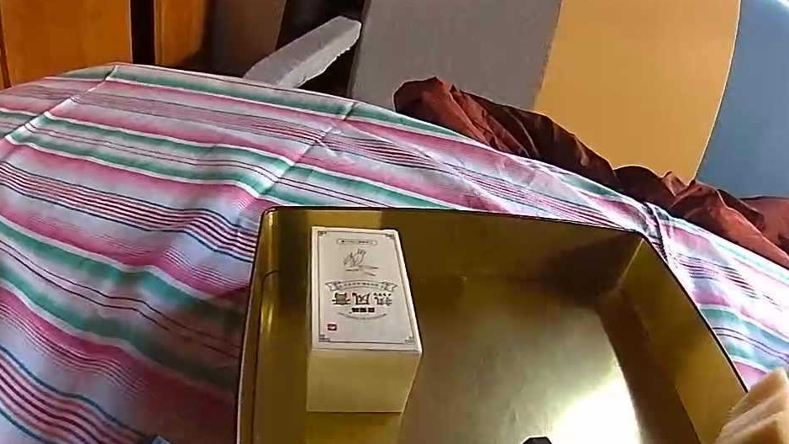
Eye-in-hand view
Question: Is the horizontal gap from the yellow sponge to the left edge bigger than half the image width?
A) no
B) yes
Answer: B

Question: Hooking the yellow sponge and towing it leftward across the picture would take it which way, away from the centre or toward the centre?
A) toward the centre
B) away from the centre
Answer: A

